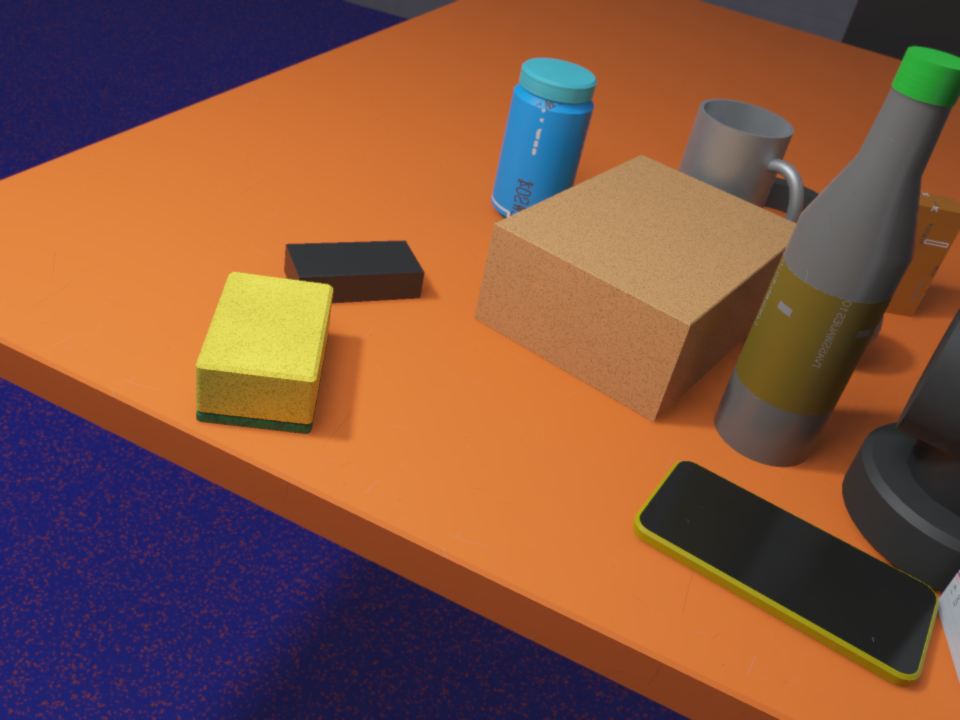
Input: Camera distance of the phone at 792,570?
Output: About 454 millimeters from the camera.
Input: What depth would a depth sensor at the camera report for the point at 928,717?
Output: Estimated at 407 millimeters.
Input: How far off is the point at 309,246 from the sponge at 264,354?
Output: Close to 144 millimeters.
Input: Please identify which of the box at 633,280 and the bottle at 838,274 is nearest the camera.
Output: Pretty sure it's the bottle.
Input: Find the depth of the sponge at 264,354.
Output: Depth: 469 millimeters.
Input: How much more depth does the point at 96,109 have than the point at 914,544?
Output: by 2173 millimeters
